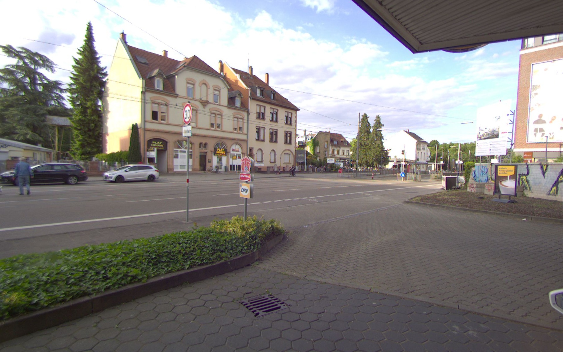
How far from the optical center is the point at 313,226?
8.10 metres

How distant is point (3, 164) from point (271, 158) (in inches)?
1330

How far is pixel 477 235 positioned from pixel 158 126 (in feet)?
112

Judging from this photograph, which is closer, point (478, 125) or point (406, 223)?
point (406, 223)

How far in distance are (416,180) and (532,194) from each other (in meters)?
17.2

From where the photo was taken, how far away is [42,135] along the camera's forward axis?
6167cm

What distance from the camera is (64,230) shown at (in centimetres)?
685

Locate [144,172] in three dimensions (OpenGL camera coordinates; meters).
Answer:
(-12.26, 0.46, -25.50)

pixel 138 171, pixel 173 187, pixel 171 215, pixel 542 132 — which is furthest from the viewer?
pixel 542 132

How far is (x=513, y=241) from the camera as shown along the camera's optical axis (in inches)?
241

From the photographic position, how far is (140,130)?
107ft

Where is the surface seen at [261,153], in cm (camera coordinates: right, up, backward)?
(-365, 381, -4733)

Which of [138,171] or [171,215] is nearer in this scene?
[171,215]

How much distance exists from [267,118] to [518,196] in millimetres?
38223

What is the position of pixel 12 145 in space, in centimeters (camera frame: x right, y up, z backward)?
(-3099, 361, -3304)

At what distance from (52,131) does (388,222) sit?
249ft

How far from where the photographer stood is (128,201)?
11.9m

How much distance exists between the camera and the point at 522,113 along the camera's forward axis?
1279 inches

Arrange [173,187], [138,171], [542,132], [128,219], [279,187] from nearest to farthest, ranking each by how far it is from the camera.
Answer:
[128,219]
[173,187]
[279,187]
[138,171]
[542,132]

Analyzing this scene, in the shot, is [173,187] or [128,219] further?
[173,187]

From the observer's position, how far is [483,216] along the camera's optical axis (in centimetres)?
911

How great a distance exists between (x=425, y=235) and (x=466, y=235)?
0.86 m

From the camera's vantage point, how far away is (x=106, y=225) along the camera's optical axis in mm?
7420
